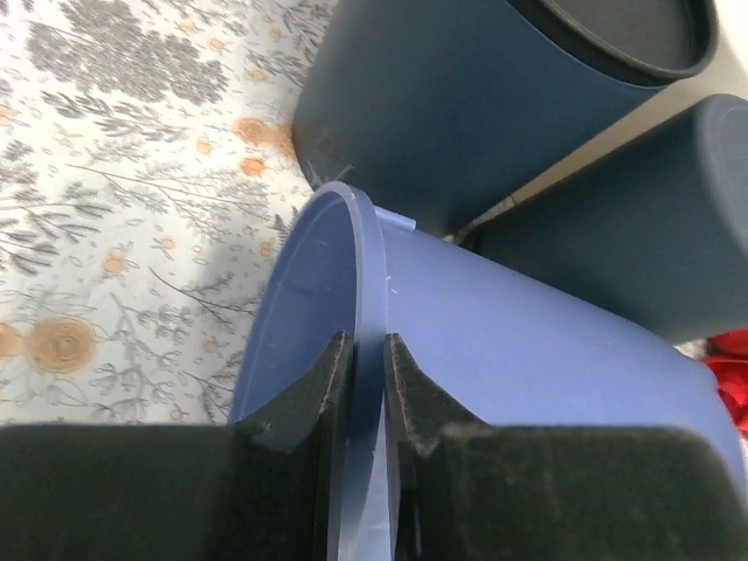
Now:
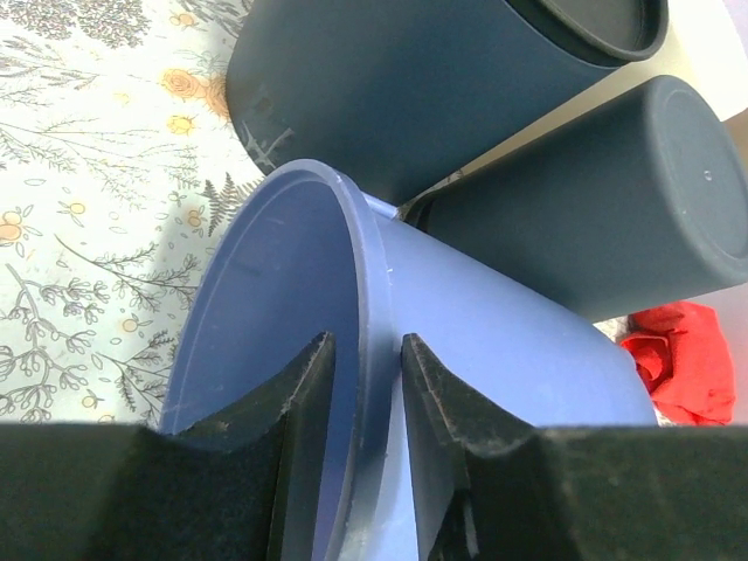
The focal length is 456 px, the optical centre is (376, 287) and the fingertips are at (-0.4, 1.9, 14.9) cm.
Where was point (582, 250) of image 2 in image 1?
[644, 269]
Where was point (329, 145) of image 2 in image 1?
[382, 177]
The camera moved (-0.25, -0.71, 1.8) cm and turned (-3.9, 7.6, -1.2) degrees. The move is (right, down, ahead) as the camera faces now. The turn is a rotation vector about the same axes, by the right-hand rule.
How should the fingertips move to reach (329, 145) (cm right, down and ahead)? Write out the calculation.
In image 1: (382, 177)
Lens distortion: small
With the camera's turn undone = (382, 177) rotated by (3.9, -7.6, 1.2) degrees = (323, 142)
Parallax in x = 323 − 329 = -6 px, too small to triangulate
Estimated depth ≈ 33.8 cm
Right of the camera = (x − centre x) × depth ÷ focal length = (329 − 376) × 33.8 ÷ 456 = -3.5 cm
Down from the camera = (y − centre y) × depth ÷ focal length = (145 − 287) × 33.8 ÷ 456 = -10.5 cm
From the fingertips = (right, down, depth) − fingertips = (-3.5, -10.5, 33.8) − (-0.4, 1.9, 14.9) = (-3.1, -12.4, 18.9) cm
Between the fingers? no
